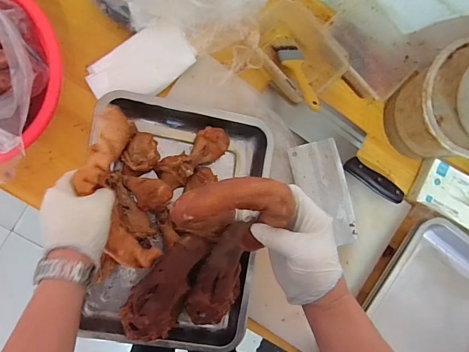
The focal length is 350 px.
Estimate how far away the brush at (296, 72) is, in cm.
58.8
